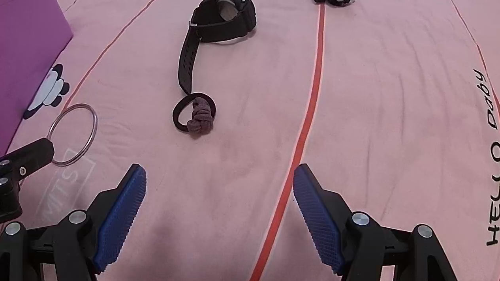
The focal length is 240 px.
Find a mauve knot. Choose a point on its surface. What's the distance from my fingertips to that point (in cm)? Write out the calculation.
Where the fingertips would meet: at (222, 178), depth ≈ 12.9 cm
Mauve knot: at (199, 124), depth ≈ 18.6 cm
Ahead = object depth − fingertip depth = 18.6 − 12.9 = 5.7 cm
Right of the fingertips ≈ -1.7 cm
Down from the fingertips ≈ -2.6 cm
Total distance = √(ahead² + right² + down²) = √(5.7² + (-1.7)² + (-2.6)²) = 6.5 cm
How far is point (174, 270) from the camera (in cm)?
13.6
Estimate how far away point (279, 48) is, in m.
0.231
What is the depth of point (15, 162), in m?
0.105
